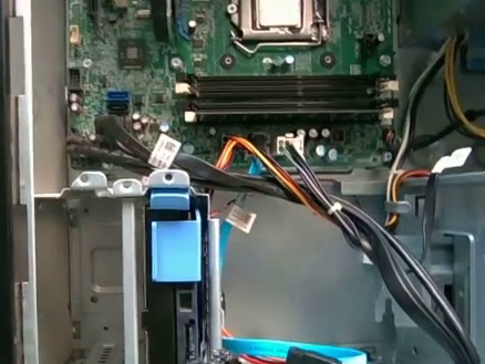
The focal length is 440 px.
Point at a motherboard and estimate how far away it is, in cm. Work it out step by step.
Pixel: (204, 40)
Edge pixels: (69, 54), (393, 54)
Apparent span = 393 - 69 = 324 px
Real span ≈ 24.3 cm
Depth = focal length · real span / apparent span = 440 · 24.3 / 324 = 33.0 cm
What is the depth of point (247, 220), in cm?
28.4
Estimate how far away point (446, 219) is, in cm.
26.4
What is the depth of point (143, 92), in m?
0.33
